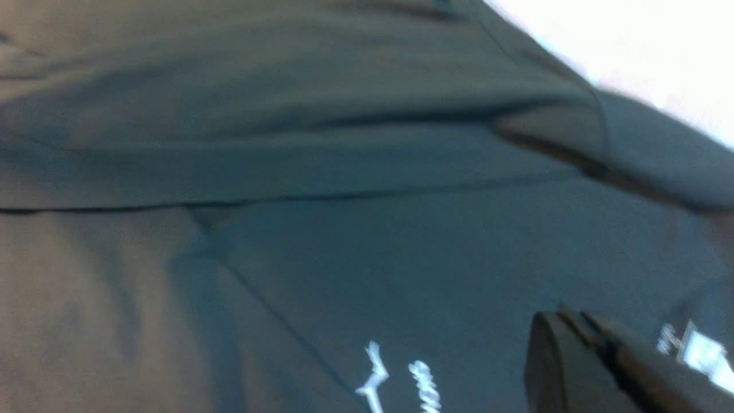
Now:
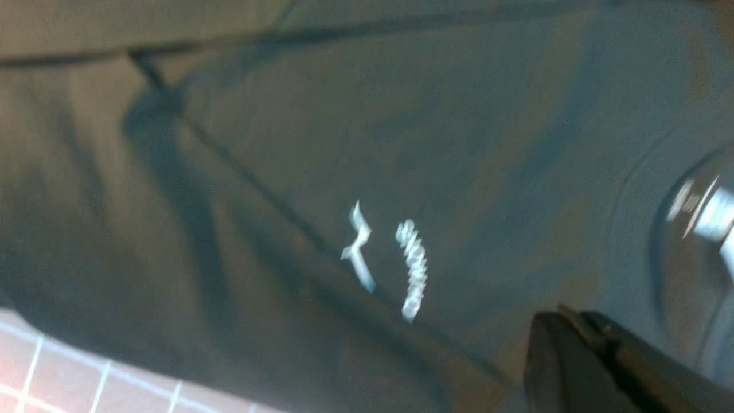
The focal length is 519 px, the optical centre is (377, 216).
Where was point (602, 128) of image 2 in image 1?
[588, 280]
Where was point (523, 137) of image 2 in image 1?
[521, 286]
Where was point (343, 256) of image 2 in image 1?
[360, 395]
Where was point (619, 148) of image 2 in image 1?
[604, 297]
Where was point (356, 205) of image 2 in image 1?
[371, 346]
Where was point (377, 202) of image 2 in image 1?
[388, 343]
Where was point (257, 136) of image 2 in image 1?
[285, 281]
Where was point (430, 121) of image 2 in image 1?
[439, 271]
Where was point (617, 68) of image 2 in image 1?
[595, 231]
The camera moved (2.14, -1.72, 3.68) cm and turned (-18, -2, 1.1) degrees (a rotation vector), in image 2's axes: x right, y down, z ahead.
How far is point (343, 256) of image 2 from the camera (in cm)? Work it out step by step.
In image 1: (360, 395)
Lens distortion: small
Corrected for the turn = (360, 395) rotated by (18, 2, -1.1) degrees = (380, 225)
Parallax in x = 380 - 343 = 37 px
Pixels from centre = 380 - 377 = 3 px
Depth = (focal length * move right - pixels from centre * move ahead) / parallax = (519 * 2.14 - 3 * 3.68) / 37 = (1110.66 - 11.04) / 37 = 1099.62 / 37 = 29.7 cm
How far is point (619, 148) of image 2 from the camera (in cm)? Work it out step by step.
In image 1: (604, 297)
Lens distortion: small
Corrected for the turn = (604, 297) rotated by (18, 2, -1.1) degrees = (626, 128)
Parallax in y = 128 - 148 = -20 px
Pixels from centre = 128 - 216 = -88 px
Depth = (focal length * move down - pixels from centre * move ahead) / parallax = (519 * (-1.72) - (-88) * 3.68) / (-20) = (-892.68 - (-323.84)) / (-20) = -568.84 / (-20) = 28.4 cm
